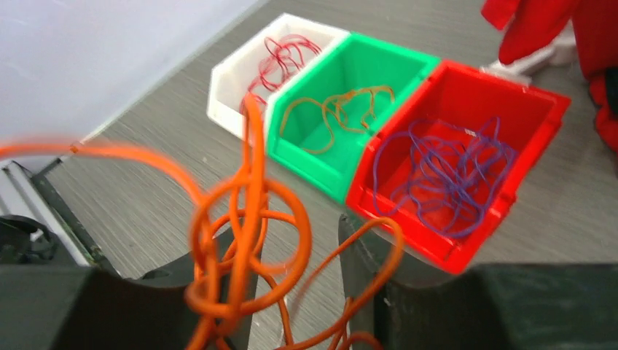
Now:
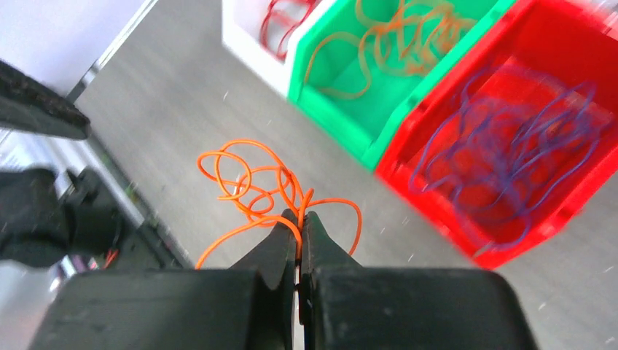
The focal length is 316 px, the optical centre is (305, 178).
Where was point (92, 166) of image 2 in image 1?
[49, 231]
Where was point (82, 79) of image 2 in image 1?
[60, 157]
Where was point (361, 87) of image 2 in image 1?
[327, 145]
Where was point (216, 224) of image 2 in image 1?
hidden
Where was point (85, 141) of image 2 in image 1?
[48, 211]
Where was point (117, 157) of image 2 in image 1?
[83, 223]
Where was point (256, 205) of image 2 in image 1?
hidden
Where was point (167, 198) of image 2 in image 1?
[134, 257]
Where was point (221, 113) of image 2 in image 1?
[199, 174]
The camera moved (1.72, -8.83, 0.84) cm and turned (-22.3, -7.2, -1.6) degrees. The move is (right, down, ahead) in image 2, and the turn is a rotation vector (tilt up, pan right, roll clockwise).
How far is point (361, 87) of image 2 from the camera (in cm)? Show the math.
Same point in image 1: (327, 145)
Lens distortion: small
Without the rotation = (327, 145) rotated by (22.3, 7.2, 1.6) degrees = (377, 7)
Disparity in y = 7 − 87 = -80 px
Pixels from centre = 7 − 178 = -171 px
Depth = (focal length × move down − pixels from centre × move ahead) ÷ disparity = (316 × (-8.83) − (-171) × 0.84) ÷ (-80) = (-2790.28 − (-143.64)) ÷ (-80) = -2646.64 ÷ (-80) = 33.1 cm
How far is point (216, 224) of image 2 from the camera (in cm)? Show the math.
Same point in image 1: hidden, so can't triangulate
Depth ≈ 36.0 cm
